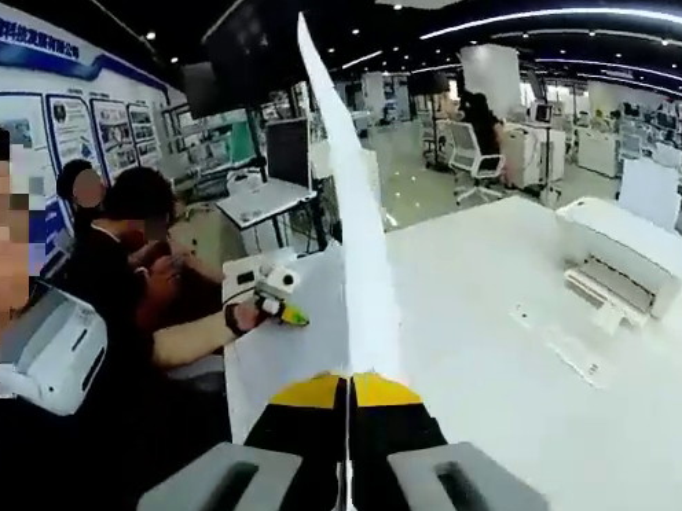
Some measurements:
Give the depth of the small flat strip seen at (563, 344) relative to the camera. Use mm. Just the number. 411
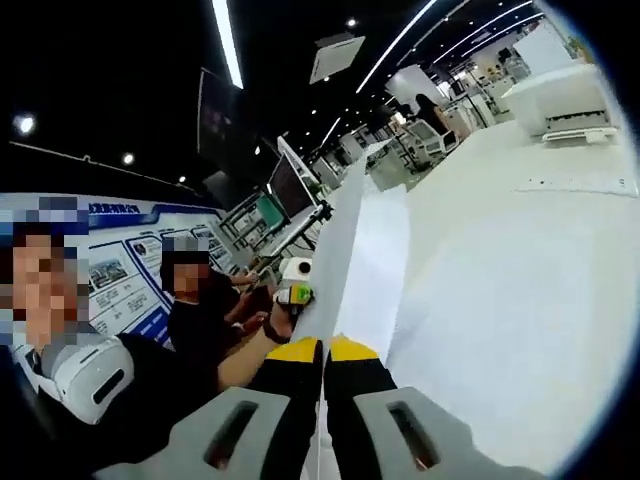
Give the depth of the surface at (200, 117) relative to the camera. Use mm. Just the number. 704
